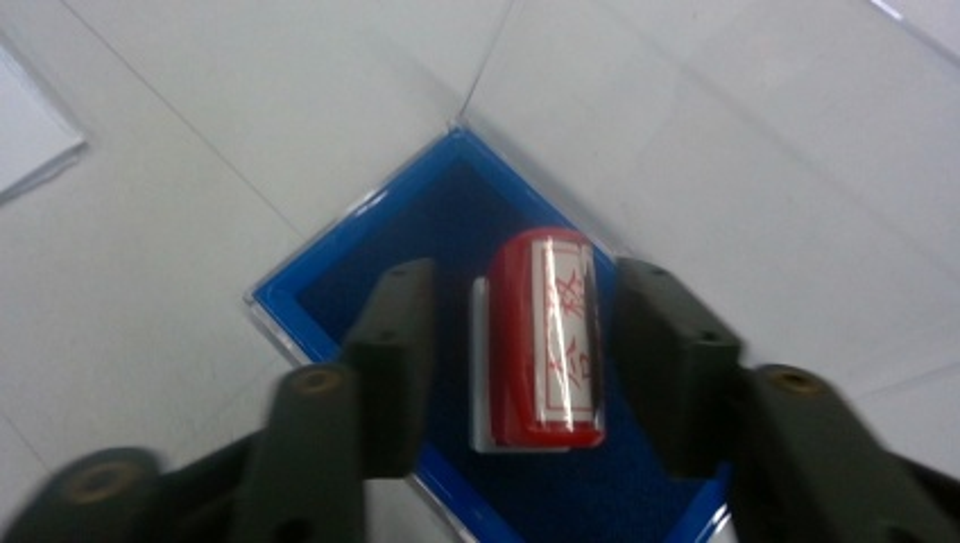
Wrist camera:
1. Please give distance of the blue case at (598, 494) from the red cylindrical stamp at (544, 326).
About 0.068 m apart.
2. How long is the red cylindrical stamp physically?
It's 0.045 m long.
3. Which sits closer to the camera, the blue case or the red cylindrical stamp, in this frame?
That would be the red cylindrical stamp.
